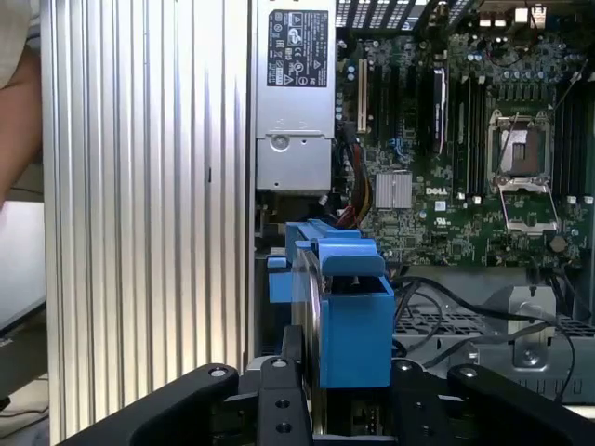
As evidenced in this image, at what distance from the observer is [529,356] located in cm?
37.9

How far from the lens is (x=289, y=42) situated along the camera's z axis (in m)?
0.307

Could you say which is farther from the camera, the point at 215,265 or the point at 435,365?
the point at 215,265

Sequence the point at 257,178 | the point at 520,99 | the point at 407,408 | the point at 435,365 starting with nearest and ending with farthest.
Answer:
the point at 407,408
the point at 257,178
the point at 435,365
the point at 520,99

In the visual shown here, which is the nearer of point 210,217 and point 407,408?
point 407,408

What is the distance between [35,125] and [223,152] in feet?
0.991

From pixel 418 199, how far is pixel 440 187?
1.20 inches

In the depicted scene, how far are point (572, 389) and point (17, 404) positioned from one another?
79.6 centimetres

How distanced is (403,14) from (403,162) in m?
0.165

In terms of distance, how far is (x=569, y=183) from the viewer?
44.6cm

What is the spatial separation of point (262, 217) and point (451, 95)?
0.927 ft

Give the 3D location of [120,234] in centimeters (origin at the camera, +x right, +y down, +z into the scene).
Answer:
(-22.6, 0.9, 47.0)

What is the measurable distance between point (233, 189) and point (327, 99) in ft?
0.672

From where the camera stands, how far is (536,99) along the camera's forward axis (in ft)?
1.461

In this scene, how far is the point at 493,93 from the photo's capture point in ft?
1.458

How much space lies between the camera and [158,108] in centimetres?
46.9

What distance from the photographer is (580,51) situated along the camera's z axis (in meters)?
0.441

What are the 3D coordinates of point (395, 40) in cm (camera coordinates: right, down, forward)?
(12.1, -23.0, 44.7)

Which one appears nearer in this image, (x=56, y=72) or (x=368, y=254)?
(x=368, y=254)

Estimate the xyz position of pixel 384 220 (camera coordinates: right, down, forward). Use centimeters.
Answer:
(10.8, -0.9, 45.4)

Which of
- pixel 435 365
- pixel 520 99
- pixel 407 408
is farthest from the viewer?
pixel 520 99

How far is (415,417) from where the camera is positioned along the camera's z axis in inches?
3.18

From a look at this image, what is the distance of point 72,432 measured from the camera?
1.556ft
